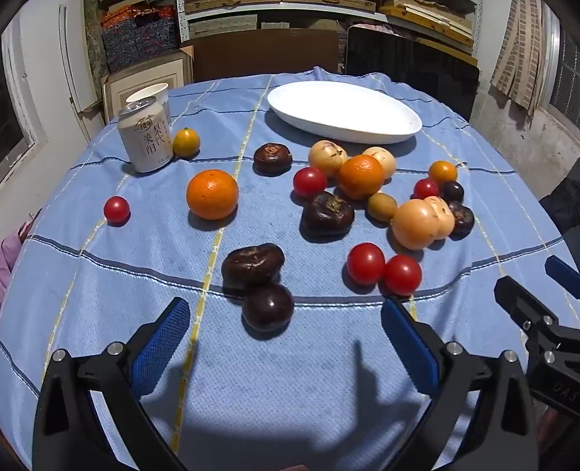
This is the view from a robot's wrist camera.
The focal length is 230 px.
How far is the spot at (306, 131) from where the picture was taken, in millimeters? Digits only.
314

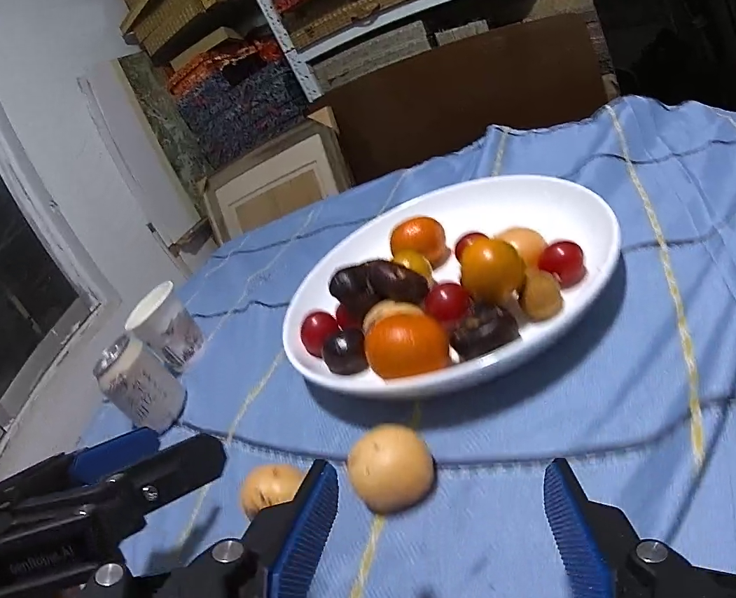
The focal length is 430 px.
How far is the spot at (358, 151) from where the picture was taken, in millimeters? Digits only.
1367

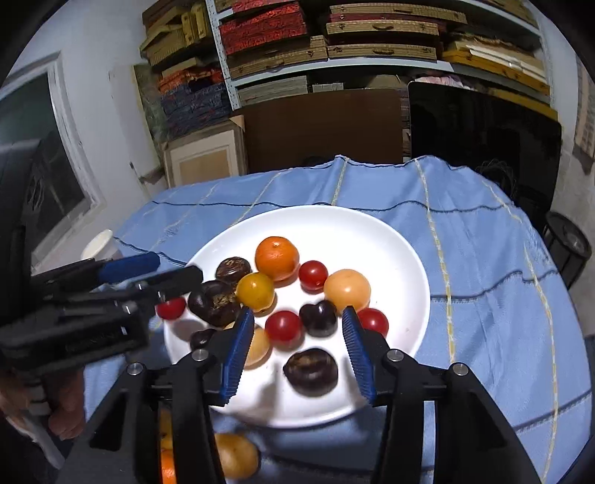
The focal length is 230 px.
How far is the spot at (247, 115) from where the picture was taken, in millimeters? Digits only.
1059

